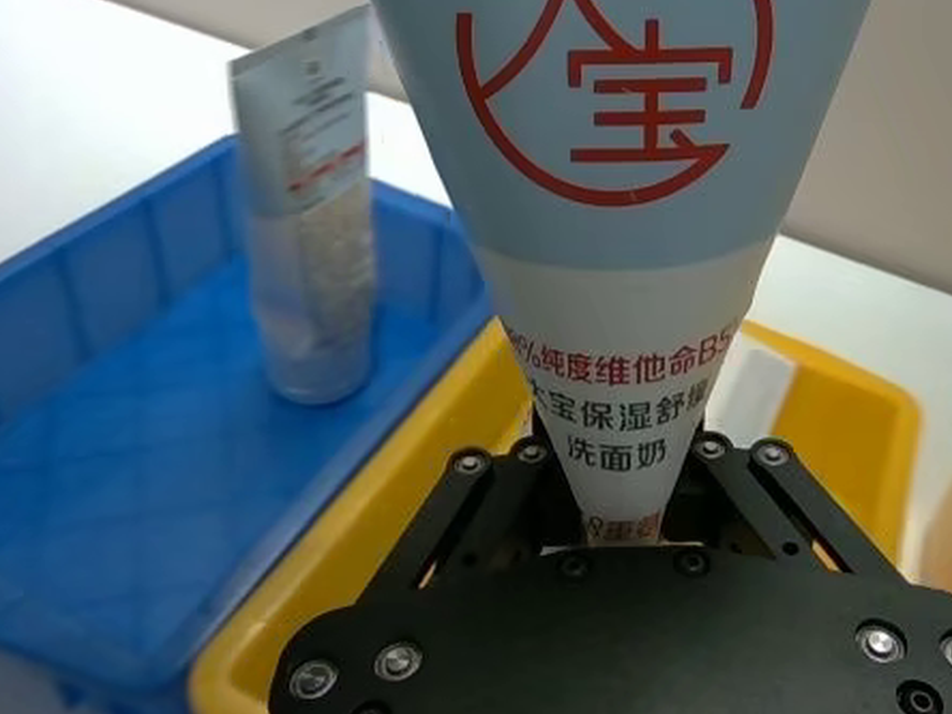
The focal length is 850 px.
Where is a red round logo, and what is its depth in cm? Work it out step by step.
Location: (646, 157)
Endpoints: (457, 40), (770, 40)
Size in pixels = 770 - 457 = 313 px
True size ≈ 3.4 cm
Distance = focal length × true size / size in pixels = 850 × 3.4 / 313 = 9.2 cm
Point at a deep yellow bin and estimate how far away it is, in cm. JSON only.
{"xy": [852, 425], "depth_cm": 37.4}
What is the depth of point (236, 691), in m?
0.225
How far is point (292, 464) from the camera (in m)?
0.364
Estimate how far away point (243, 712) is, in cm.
22.1
